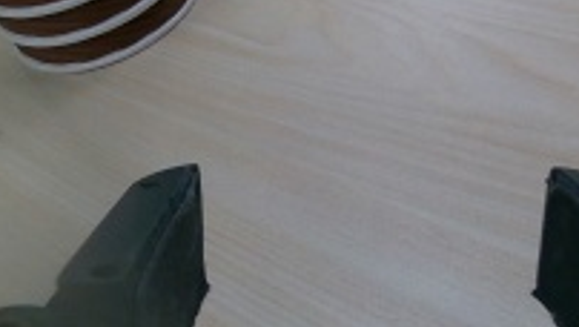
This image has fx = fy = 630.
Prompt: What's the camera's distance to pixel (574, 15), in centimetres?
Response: Pixel (574, 15) sits about 20.3 cm away.

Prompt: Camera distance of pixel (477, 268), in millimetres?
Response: Approximately 157 mm.

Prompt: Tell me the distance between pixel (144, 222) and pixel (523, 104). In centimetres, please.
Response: About 13.8 cm, straight-line.

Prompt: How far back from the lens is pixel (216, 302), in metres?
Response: 0.171 m or so.

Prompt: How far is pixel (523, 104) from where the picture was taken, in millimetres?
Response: The camera is 185 mm from pixel (523, 104).

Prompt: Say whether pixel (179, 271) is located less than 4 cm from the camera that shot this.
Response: no

